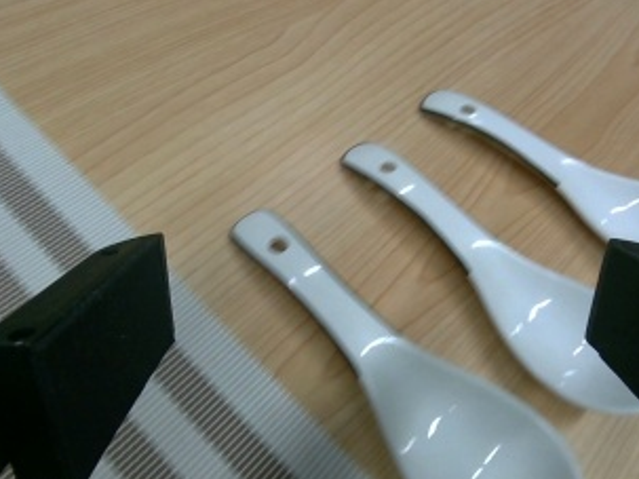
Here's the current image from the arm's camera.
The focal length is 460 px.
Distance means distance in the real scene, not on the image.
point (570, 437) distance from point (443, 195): 9.3 cm.
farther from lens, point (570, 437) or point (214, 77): Point (214, 77).
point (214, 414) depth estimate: 14.0 cm.
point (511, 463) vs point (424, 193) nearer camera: Point (511, 463).
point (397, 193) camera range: 17.1 cm.
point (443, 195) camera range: 17.1 cm.
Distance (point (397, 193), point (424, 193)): 1.0 cm.
